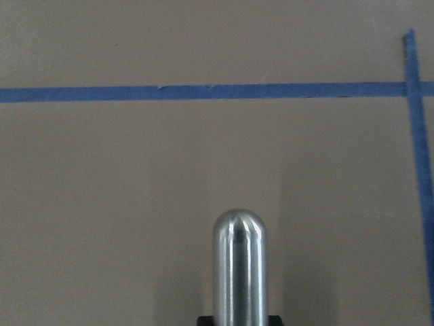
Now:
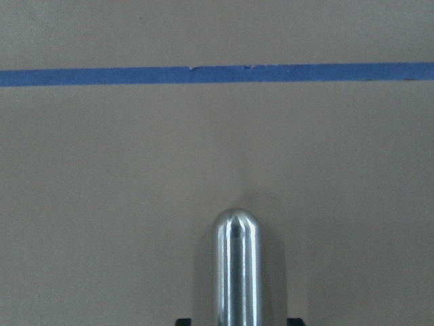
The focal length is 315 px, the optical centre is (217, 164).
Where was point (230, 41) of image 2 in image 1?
[193, 64]
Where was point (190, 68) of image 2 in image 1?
[159, 87]
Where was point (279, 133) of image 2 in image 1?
[235, 142]
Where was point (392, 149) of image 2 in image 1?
[329, 155]
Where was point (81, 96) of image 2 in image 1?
[64, 111]
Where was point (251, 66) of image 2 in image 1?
[211, 86]
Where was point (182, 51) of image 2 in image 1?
[152, 72]
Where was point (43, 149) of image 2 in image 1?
[31, 158]
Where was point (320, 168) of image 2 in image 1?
[269, 171]
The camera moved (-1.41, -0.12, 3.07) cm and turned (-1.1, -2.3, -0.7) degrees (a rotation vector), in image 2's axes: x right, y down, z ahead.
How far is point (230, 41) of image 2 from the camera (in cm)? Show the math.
Match in image 1: (193, 64)
Lens distortion: small
With the camera's turn undone = (193, 64) rotated by (1.1, 2.3, 0.7) degrees = (207, 57)
Shift in x = 207 - 230 = -23 px
Pixels from centre = 207 - 217 = -10 px
Depth = (focal length * move right - pixels from centre * move ahead) / shift = (315 * (-1.41) - (-10) * 3.07) / (-23) = (-444.15 - (-30.7)) / (-23) = -413.45 / (-23) = 18.0 cm
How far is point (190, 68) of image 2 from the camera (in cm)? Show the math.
Match in image 1: (159, 87)
Lens distortion: small
With the camera's turn undone = (159, 87) rotated by (1.1, 2.3, 0.7) degrees = (173, 80)
Shift in x = 173 - 190 = -17 px
Pixels from centre = 173 - 217 = -44 px
Depth = (focal length * move right - pixels from centre * move ahead) / shift = (315 * (-1.41) - (-44) * 3.07) / (-17) = (-444.15 - (-135.08)) / (-17) = -309.07 / (-17) = 18.2 cm
